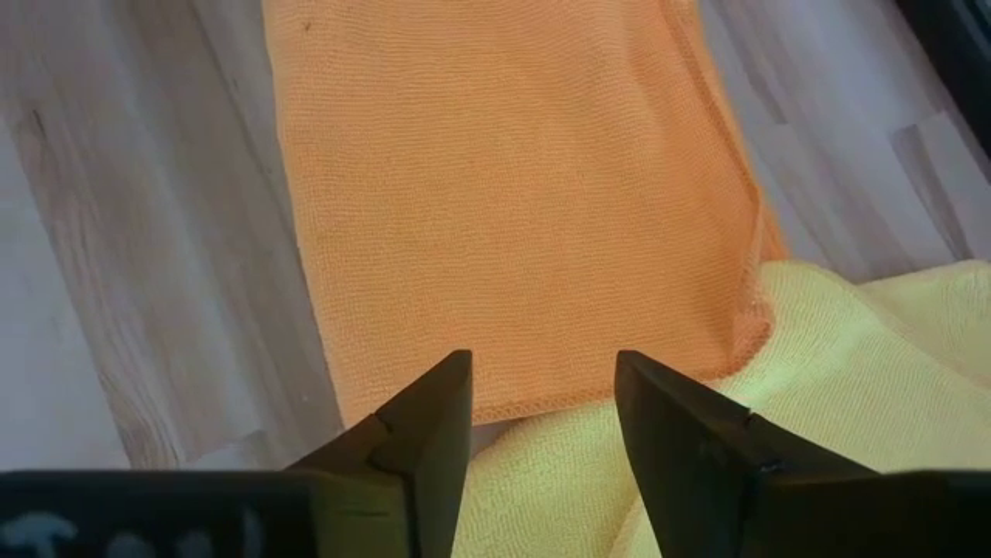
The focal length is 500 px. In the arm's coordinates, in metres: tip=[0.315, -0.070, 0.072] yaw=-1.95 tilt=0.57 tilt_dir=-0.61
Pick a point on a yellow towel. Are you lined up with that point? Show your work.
Yellow towel: at (867, 357)
Where the gripper would land: (494, 372)
Offset right in the picture: about 0.155 m
Offset up in the picture: about 0.007 m
Picture right, in the arm's axes = (cos(yaw), sin(yaw)) = (cos(-1.95), sin(-1.95)) = (-0.370, -0.929)
Picture up, in the arm's axes = (-sin(yaw), cos(yaw)) = (0.929, -0.370)
Move = offset right * picture right + offset up * picture up = 0.155 * (-0.370, -0.929) + 0.007 * (0.929, -0.370) = (-0.051, -0.147) m
Target = tip + move = (0.315, -0.070) + (-0.051, -0.147) = (0.264, -0.217) m
Length of the move = sqrt((-0.051)^2 + (-0.147)^2) = 0.156 m
Lined up (within 0.02 m)? 0.156 >= 0.02, so no
